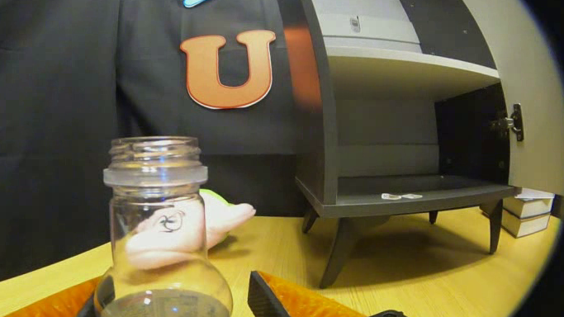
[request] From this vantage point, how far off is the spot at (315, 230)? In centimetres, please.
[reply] 54.8 cm
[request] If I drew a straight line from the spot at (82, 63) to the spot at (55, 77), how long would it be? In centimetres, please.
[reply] 10.8 cm
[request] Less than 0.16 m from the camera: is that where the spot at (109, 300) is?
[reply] yes
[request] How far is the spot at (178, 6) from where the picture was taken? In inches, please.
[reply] 29.6 in
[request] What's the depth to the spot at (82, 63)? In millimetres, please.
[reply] 564 mm
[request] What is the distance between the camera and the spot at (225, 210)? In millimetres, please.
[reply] 379 mm
